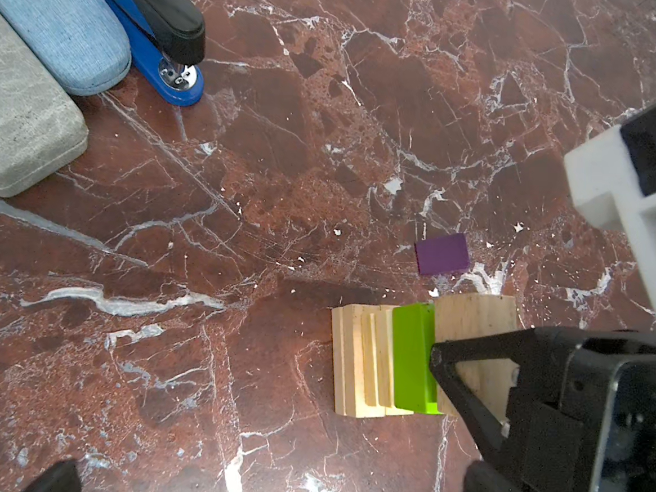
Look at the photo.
<question>Given point column 606, row 112 and point column 646, row 477, return the one closer to the camera.</question>
<answer>point column 646, row 477</answer>
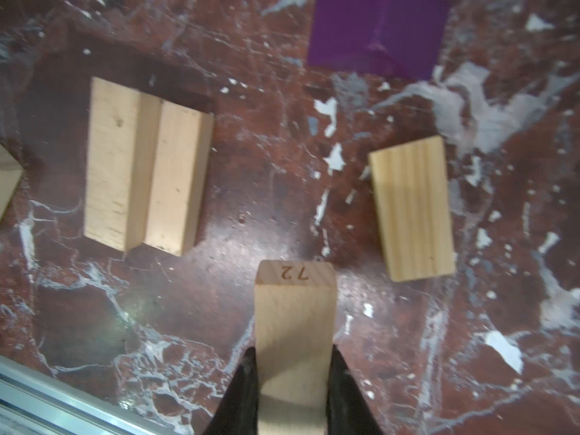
<question>Given point column 127, row 409 and point column 191, row 83, return the one closer to the camera.</question>
<answer>point column 191, row 83</answer>
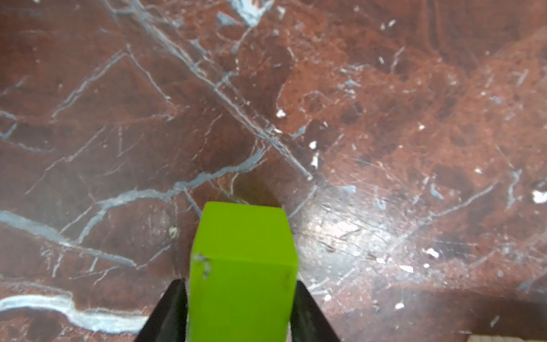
<question>Given point column 28, row 262 and point column 226, row 272, return the one closer to the camera.</question>
<answer>point column 226, row 272</answer>
